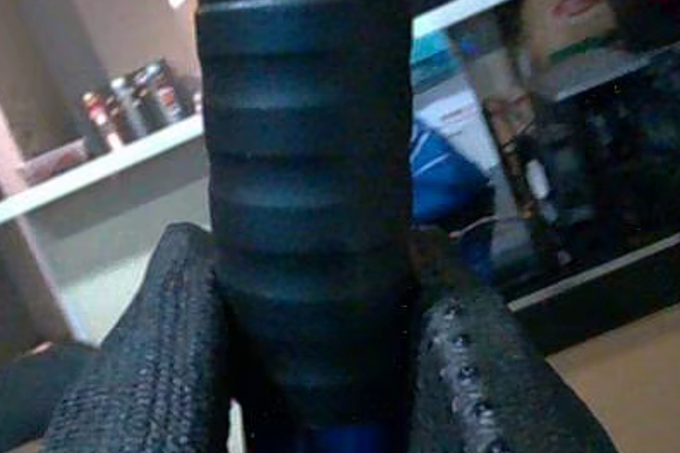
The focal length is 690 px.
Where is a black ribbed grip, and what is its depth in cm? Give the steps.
Position in the image: (303, 23)
Edge pixels: (205, 108), (409, 108)
Apparent size = 409 - 205 = 204 px
Physical size ~ 2.1 cm
Distance = focal length * physical size / apparent size = 690 * 2.1 / 204 = 7.1 cm
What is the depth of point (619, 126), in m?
0.927
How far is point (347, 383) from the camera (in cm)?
7.6
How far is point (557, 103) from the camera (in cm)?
92.3
